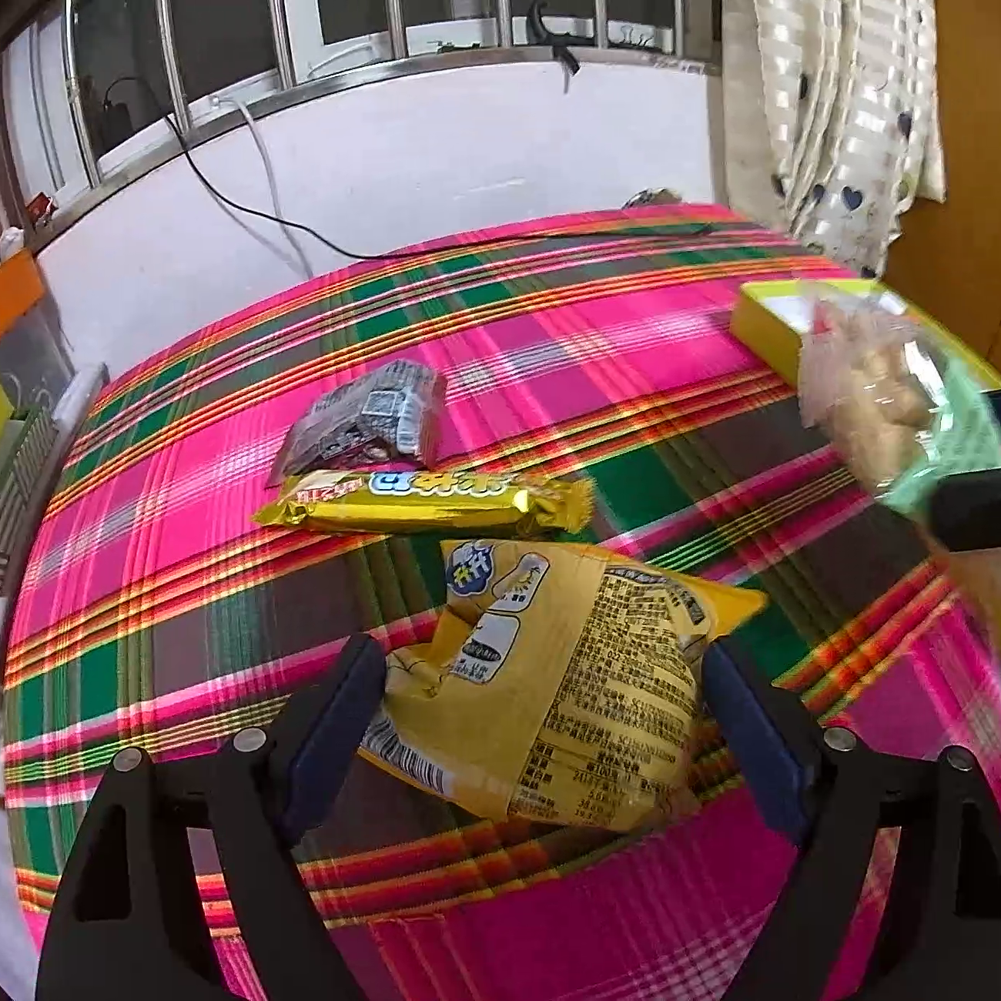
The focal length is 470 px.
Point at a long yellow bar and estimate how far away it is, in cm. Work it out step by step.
Position in the image: (428, 501)
Opposite edges: (423, 532), (425, 470)
Span in the image = sqrt((425 - 423)^2 + (532 - 470)^2) = 62 px
Actual span: about 2.3 cm
Depth = focal length * actual span / span in the image = 470 * 2.3 / 62 = 17.4 cm
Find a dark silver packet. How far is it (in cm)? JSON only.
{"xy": [366, 424], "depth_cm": 18.9}
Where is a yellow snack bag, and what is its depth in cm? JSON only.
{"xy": [559, 678], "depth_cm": 9.7}
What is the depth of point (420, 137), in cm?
43.6
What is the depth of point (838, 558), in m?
0.163
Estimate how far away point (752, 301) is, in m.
0.231
